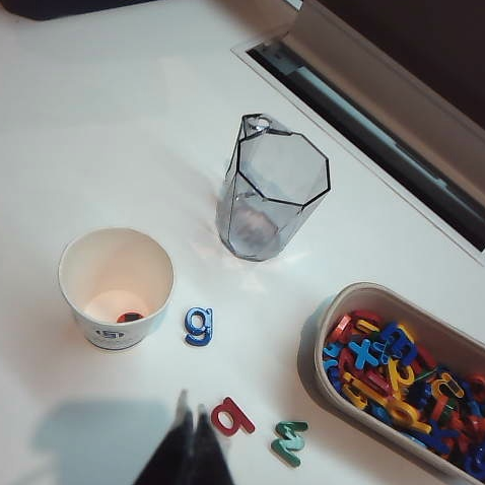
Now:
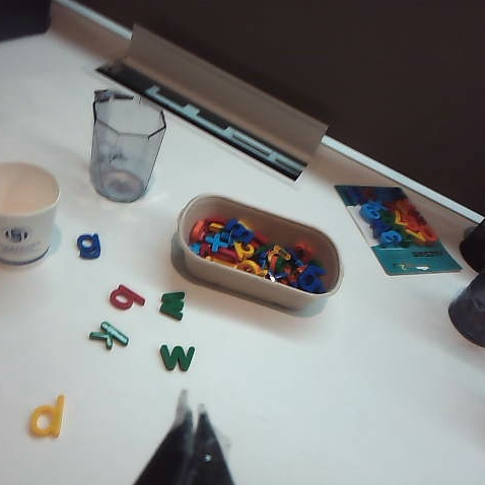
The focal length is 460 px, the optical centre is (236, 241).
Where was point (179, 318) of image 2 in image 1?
[294, 464]
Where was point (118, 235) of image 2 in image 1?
[236, 313]
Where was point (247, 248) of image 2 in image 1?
[405, 372]
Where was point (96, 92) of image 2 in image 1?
[245, 121]
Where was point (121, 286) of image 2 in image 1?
[227, 400]
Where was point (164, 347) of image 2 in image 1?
out of view
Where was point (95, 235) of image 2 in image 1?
[209, 311]
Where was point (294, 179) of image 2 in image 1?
[482, 247]
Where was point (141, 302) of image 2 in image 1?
[249, 429]
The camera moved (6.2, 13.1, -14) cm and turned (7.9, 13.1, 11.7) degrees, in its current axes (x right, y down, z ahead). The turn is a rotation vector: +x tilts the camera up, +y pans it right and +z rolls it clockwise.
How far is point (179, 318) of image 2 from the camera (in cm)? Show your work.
In image 1: (294, 464)
Lens distortion: small
With the camera's turn undone = (294, 464) rotated by (-7.9, -13.1, -11.7) degrees = (243, 537)
Shift in y = 537 − 318 = 219 px
Pixels from centre = 537 − 241 = 296 px
Depth = (focal length × move down − pixels from centre × move ahead) / shift = (460 × 13.1 − 296 × (-14)) / 219 = (6026 − (-4144)) / 219 = 10170 / 219 = 46.4 cm
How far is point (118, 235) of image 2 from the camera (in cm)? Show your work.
In image 1: (236, 313)
Lens distortion: small
With the camera's turn undone = (236, 313) rotated by (-7.9, -13.1, -11.7) degrees = (150, 392)
Shift in y = 392 − 235 = 157 px
Pixels from centre = 392 − 241 = 151 px
Depth = (focal length × move down − pixels from centre × move ahead) / shift = (460 × 13.1 − 151 × (-14)) / 157 = (6026 − (-2114)) / 157 = 8140 / 157 = 51.8 cm
